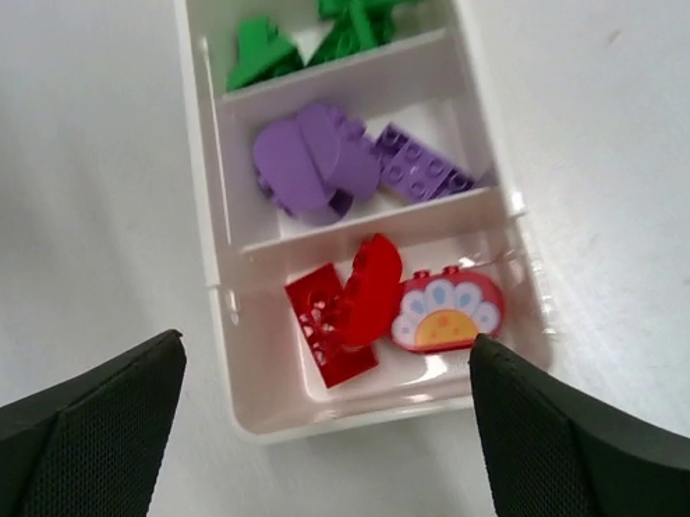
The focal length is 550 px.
Question: Next: the spot at pixel 607,386 or the spot at pixel 428,130, which is closer to the camera?
Answer: The spot at pixel 607,386 is nearer the lens.

Question: what is distance of the spot at pixel 237,43 to the camera
Answer: About 35.2 cm.

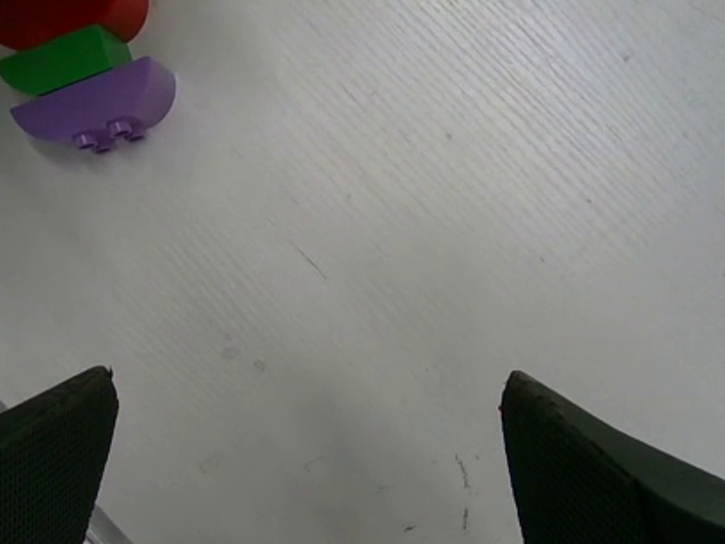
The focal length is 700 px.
Question: what is distance of the spot at pixel 78,61 to the camera
Answer: About 28.4 cm.

